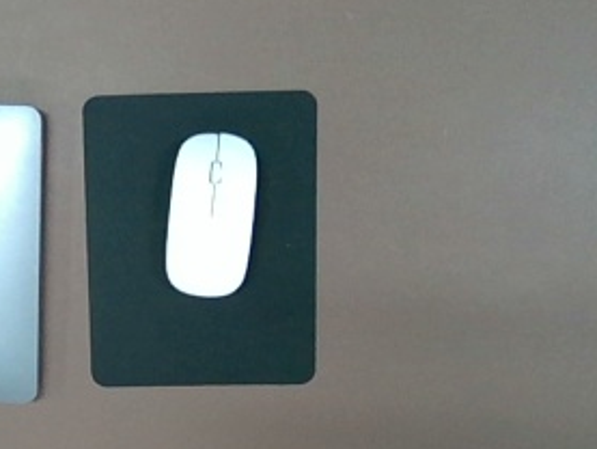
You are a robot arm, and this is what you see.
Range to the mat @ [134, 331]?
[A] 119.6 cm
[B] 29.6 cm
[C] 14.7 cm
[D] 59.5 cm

[D]

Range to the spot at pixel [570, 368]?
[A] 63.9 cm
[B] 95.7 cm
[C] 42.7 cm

[A]

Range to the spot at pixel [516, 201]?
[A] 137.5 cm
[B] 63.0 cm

[B]

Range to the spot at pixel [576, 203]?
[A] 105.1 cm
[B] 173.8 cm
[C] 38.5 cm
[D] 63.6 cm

[D]

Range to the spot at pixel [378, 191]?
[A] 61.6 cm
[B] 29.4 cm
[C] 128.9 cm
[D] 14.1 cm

[A]

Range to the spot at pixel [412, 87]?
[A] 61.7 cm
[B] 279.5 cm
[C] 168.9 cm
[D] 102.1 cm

[A]

